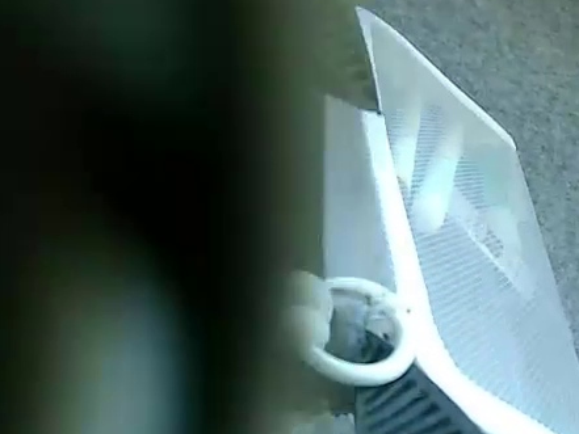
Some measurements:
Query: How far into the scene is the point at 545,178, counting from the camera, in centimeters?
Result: Approximately 33.7 cm.
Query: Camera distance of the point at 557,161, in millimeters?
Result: Estimated at 346 mm.
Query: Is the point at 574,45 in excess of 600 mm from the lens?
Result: No.
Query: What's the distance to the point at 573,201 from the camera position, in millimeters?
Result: 334 mm.
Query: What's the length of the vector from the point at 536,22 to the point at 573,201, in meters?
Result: Somewhere around 0.143 m.
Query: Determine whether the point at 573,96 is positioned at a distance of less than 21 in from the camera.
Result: Yes.
